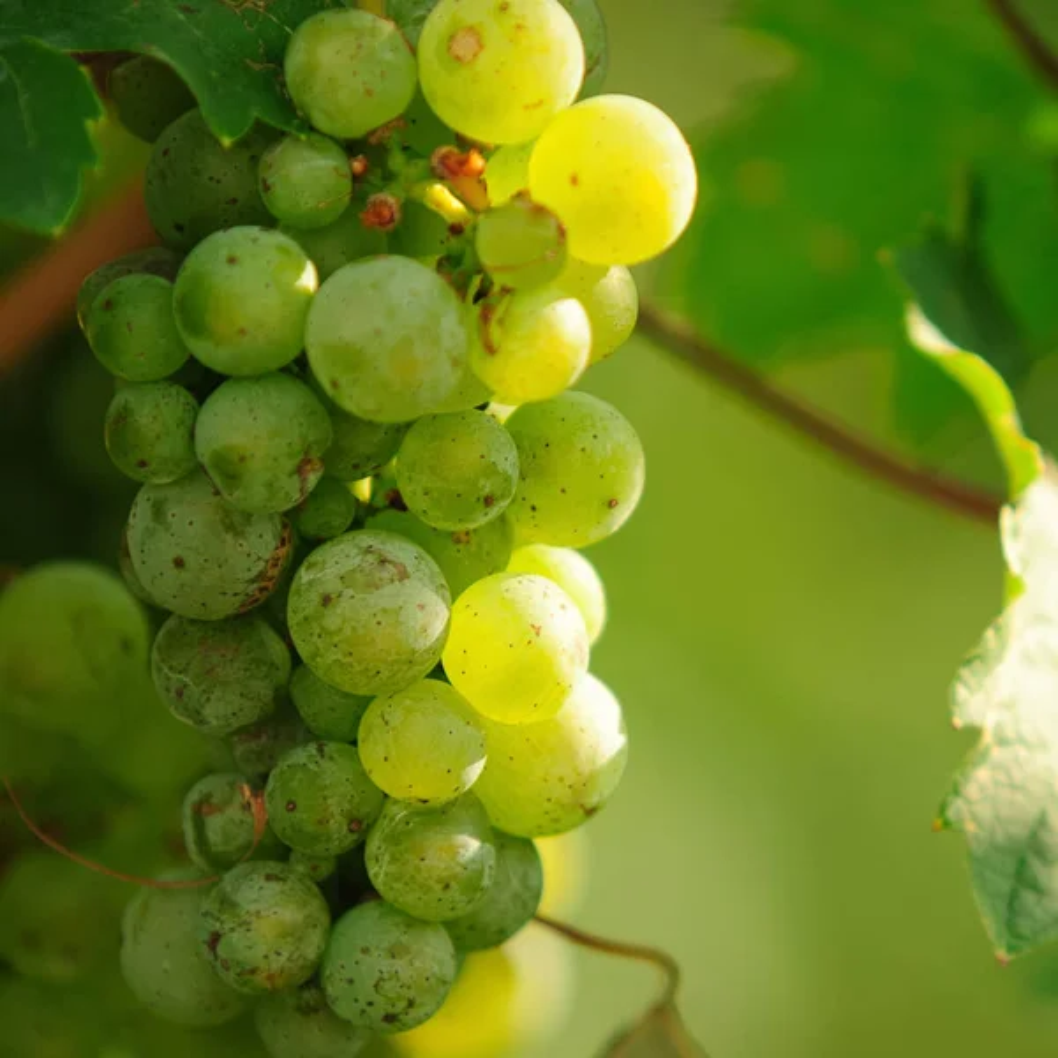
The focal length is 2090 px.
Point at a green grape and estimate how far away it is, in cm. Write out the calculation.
Position in the image: (616, 178)
Opposite edges: (570, 108), (662, 253)
Size in the image = sqrt((662 - 570)^2 + (253 - 108)^2) = 172 px
Physical size: about 1.3 cm
Distance = focal length * physical size / size in the image = 2090 * 1.3 / 172 = 15.8 cm
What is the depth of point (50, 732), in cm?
18.9
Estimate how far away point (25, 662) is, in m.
0.19
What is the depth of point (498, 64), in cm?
15.5
